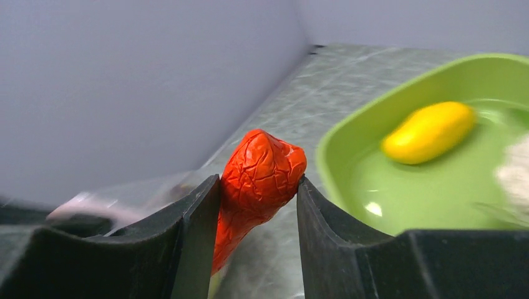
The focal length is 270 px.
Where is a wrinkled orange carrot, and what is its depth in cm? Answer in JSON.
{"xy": [265, 167], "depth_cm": 13.1}
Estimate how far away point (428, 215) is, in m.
0.33
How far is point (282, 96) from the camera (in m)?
0.65
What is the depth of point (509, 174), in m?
0.26
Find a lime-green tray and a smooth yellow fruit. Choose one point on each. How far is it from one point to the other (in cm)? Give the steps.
Lime-green tray: at (401, 197), depth ≈ 35.8 cm
Smooth yellow fruit: at (438, 126), depth ≈ 34.6 cm
Offset across the image ≈ 10.3 cm
Depth offset = 35.8 - 34.6 = 1.2 cm
Distance = √(offset across the image² + depth offset²) = √(10.3² + 1.2²) = 10.4 cm
